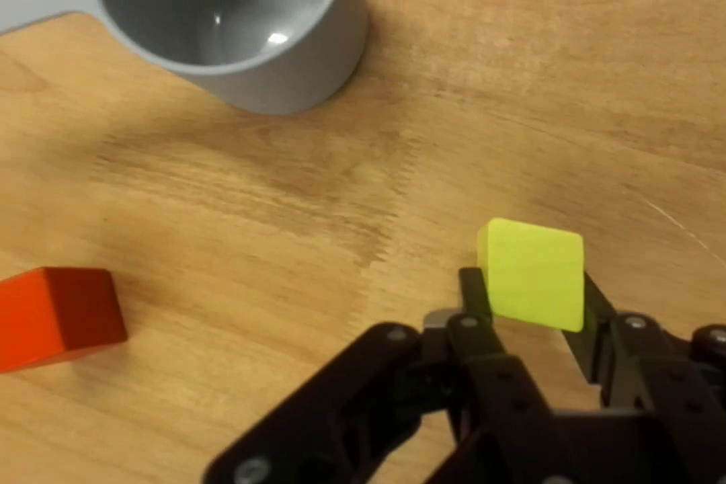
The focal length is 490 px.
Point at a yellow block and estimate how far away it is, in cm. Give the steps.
Pixel: (536, 275)
Edge pixels: (522, 321), (541, 226)
Size in the image = √((541 - 522)² + (321 - 226)²) = 97 px
Actual size ≈ 2.9 cm
Distance from the camera = focal length × actual size / size in the image = 490 × 2.9 / 97 = 14.6 cm
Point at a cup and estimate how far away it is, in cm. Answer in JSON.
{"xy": [290, 84], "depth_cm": 17.3}
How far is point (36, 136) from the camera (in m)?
0.218
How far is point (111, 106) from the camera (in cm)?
21.6
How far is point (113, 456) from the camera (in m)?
0.204
